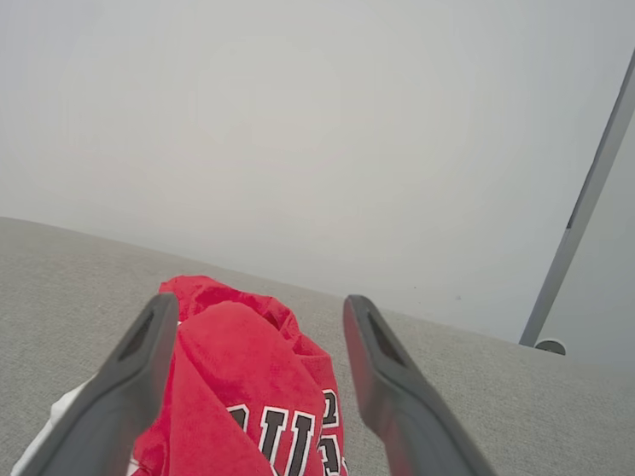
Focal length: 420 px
The garment @ (240,420): less than 0.47 m from camera?
A. Yes
B. No
-> A.
So how far away from us is the point at (566,246) in this picture?
A. 0.322 m
B. 0.170 m
C. 0.612 m
-> C.
Need the farther of the point at (305,220) and the point at (625,78) from the camera.
A. the point at (305,220)
B. the point at (625,78)
-> A.
